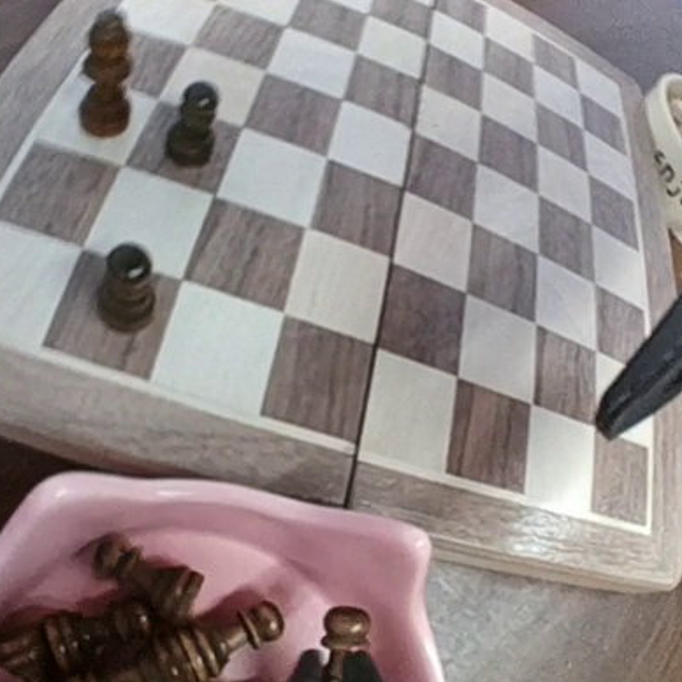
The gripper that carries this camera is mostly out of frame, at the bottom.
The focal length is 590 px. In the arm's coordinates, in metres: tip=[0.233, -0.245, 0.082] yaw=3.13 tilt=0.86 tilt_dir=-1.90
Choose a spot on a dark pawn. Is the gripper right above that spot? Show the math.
Dark pawn: pixel (192, 139)
Spot straight below the gripper: (338, 673)
Offset right in the image ≈ -0.034 m
Offset up in the image ≈ 0.137 m
Image right, in the arm's axes = (cos(yaw), sin(yaw)) = (cos(3.13), sin(3.13)) = (-1.000, 0.012)
Image up, in the arm's axes = (-sin(yaw), cos(yaw)) = (-0.012, -1.000)
Move = offset right × image right + offset up × image up = -0.034 × (-1.000, 0.012) + 0.137 × (-0.012, -1.000) = (0.032, -0.137) m
New position = tip + move = (0.233, -0.245) + (0.032, -0.137) = (0.265, -0.382) m
Distance to move = √(0.032² + (-0.137)²) = 0.141 m
Lined up (within 0.02 m)? 0.141 ≥ 0.02, so no
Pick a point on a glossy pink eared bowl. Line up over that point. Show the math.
Glossy pink eared bowl: pixel (304, 558)
Spot straight below the gripper: (338, 673)
Offset right in the image ≈ 0.008 m (measured parallel to the ground, though from here the point appears left of the landing spot)
Offset up in the image ≈ 0.023 m
Image right, in the arm's axes = (cos(yaw), sin(yaw)) = (cos(3.13), sin(3.13)) = (-1.000, 0.012)
Image up, in the arm's axes = (-sin(yaw), cos(yaw)) = (-0.012, -1.000)
Move = offset right × image right + offset up × image up = 0.008 × (-1.000, 0.012) + 0.023 × (-0.012, -1.000) = (-0.008, -0.023) m
New position = tip + move = (0.233, -0.245) + (-0.008, -0.023) = (0.225, -0.268) m
Distance to move = √((-0.008)² + (-0.023)²) = 0.024 m
Lined up to begin with (within 0.02 m)? 0.024 ≥ 0.02, so no
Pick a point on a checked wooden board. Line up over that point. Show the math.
Checked wooden board: pixel (410, 259)
Spot straight below the gripper: (338, 673)
Offset right in the image ≈ 0.041 m
Offset up in the image ≈ 0.116 m
Image right, in the arm's axes = (cos(yaw), sin(yaw)) = (cos(3.13), sin(3.13)) = (-1.000, 0.012)
Image up, in the arm's axes = (-sin(yaw), cos(yaw)) = (-0.012, -1.000)
Move = offset right × image right + offset up × image up = 0.041 × (-1.000, 0.012) + 0.116 × (-0.012, -1.000) = (-0.042, -0.116) m
New position = tip + move = (0.233, -0.245) + (-0.042, -0.116) = (0.191, -0.361) m
Distance to move = √((-0.042)² + (-0.116)²) = 0.123 m
Lined up to begin with (within 0.02 m)? 0.123 ≥ 0.02, so no
